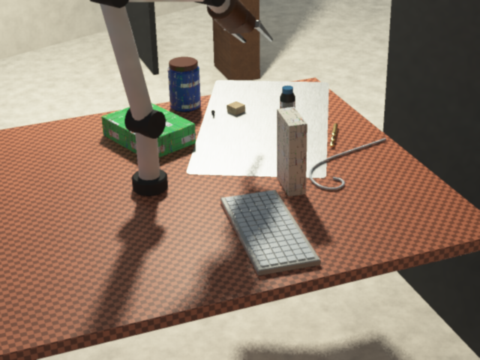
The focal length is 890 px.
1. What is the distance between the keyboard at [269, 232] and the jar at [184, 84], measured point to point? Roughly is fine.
approximately 0.7 m
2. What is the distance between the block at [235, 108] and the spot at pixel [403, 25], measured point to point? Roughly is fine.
approximately 0.6 m
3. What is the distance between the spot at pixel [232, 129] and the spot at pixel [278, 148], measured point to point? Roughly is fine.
approximately 0.3 m
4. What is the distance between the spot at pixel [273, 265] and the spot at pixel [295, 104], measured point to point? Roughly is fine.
approximately 0.7 m
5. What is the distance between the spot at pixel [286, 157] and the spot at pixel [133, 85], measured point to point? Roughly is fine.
approximately 0.4 m
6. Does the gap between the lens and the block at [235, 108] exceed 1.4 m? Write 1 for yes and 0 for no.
1
